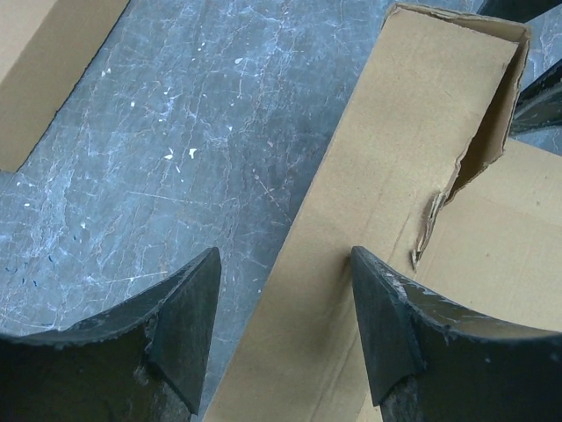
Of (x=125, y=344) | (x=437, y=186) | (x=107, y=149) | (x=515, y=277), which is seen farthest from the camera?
(x=107, y=149)

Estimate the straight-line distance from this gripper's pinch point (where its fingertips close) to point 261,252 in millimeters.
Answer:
179

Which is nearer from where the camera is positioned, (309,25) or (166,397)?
(166,397)

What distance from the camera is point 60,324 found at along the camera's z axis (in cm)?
32.9

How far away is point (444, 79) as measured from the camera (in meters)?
0.15

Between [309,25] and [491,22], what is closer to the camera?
[491,22]

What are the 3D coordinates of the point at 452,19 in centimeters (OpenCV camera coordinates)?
(7.7, -8.8, 15.6)

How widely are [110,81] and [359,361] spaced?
38.1 cm

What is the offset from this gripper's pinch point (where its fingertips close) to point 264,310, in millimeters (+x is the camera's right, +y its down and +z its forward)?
(-7, 24, 0)

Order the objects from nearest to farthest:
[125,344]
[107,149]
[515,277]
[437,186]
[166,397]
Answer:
[125,344], [166,397], [437,186], [515,277], [107,149]

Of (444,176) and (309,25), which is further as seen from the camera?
(309,25)

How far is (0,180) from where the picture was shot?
363 millimetres

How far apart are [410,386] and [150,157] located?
1.104 ft

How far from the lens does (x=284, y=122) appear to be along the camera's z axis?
34.8 centimetres

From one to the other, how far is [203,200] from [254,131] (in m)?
0.09

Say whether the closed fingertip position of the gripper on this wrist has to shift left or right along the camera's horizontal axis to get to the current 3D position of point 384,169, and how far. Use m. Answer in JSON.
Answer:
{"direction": "right", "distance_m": 0.046}

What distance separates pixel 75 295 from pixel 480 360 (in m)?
0.37

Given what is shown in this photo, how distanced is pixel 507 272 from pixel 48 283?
436 mm

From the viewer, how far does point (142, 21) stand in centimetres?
38.5

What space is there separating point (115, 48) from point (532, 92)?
0.40m

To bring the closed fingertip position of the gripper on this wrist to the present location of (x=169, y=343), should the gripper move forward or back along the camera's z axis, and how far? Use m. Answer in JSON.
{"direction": "back", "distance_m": 0.064}

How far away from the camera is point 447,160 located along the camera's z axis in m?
0.15

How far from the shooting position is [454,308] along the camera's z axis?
82 millimetres

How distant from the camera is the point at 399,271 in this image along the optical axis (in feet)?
0.48

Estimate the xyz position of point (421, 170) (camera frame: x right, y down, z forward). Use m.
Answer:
(0.060, -0.018, 0.151)

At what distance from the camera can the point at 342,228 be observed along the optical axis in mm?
150

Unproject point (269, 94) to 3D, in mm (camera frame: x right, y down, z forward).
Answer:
(-18, -120, 355)
